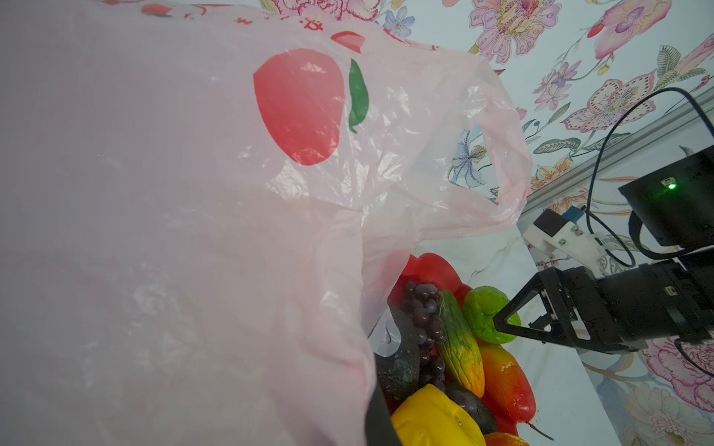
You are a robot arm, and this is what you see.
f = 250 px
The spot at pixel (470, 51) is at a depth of 44 cm.
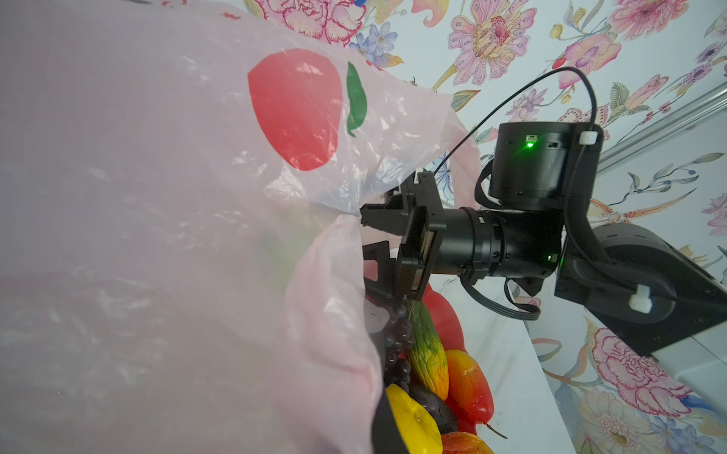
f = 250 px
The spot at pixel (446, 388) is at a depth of 33 cm.
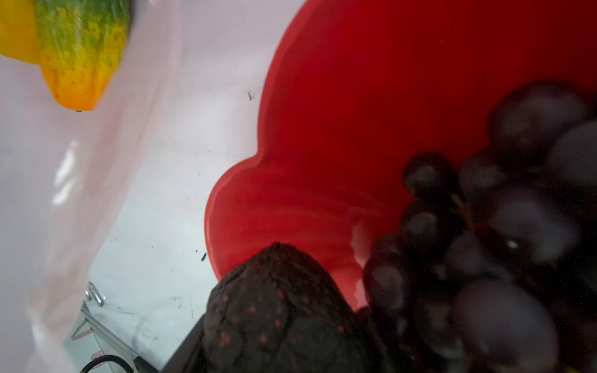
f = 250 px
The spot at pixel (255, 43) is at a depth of 12 cm.
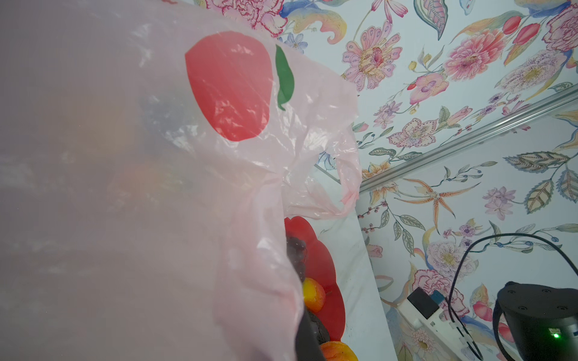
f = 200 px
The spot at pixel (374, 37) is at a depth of 44 cm.
